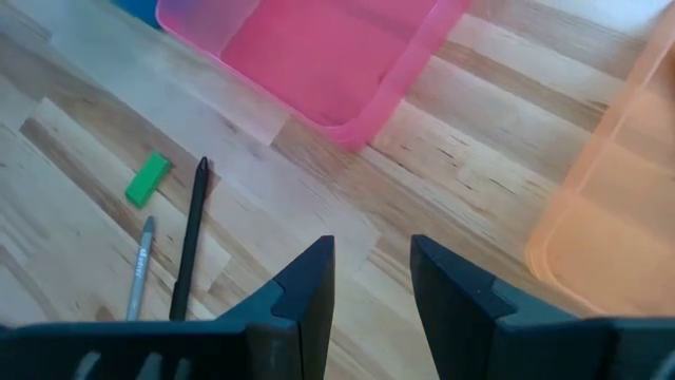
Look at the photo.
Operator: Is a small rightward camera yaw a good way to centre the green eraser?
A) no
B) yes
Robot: A) no
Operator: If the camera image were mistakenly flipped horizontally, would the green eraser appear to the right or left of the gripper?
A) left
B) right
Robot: B) right
